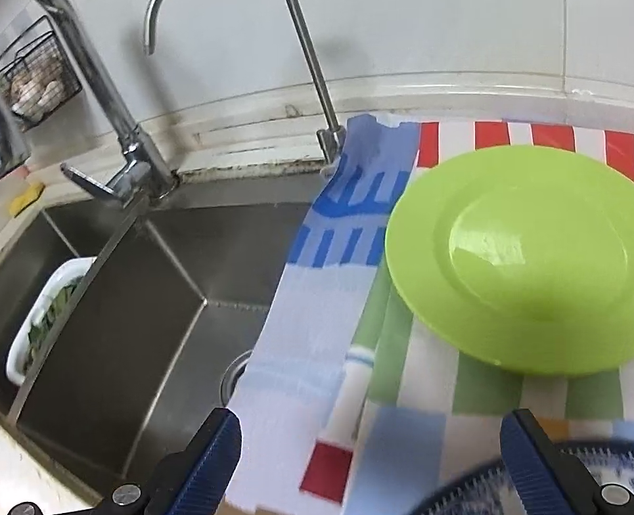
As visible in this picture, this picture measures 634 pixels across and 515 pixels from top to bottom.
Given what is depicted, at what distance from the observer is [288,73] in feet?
1.45

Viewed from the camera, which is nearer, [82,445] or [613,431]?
[613,431]

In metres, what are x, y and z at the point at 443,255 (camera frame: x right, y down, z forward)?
(0.088, -0.003, 0.273)

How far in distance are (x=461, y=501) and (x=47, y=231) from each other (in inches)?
35.74

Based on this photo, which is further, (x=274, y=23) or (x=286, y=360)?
(x=274, y=23)

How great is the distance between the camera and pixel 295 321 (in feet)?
0.95

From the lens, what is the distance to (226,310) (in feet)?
2.00

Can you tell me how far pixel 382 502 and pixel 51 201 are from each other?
84.4 cm

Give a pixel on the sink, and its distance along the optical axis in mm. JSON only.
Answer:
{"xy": [126, 334], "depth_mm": 497}

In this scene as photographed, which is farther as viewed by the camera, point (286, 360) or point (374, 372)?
point (286, 360)

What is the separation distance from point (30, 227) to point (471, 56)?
0.85 m

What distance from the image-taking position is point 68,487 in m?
0.25

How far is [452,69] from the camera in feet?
1.21

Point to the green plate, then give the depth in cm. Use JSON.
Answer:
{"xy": [533, 258], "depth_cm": 25.1}

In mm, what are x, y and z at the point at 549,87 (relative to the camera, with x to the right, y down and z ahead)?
(226, -182, 335)

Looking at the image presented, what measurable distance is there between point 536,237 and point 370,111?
24.2 cm

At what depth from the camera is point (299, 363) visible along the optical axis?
0.857ft

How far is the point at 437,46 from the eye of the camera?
357 mm

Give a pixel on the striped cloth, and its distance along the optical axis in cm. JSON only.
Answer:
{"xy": [514, 393], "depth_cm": 19.7}

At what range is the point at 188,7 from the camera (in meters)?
0.40
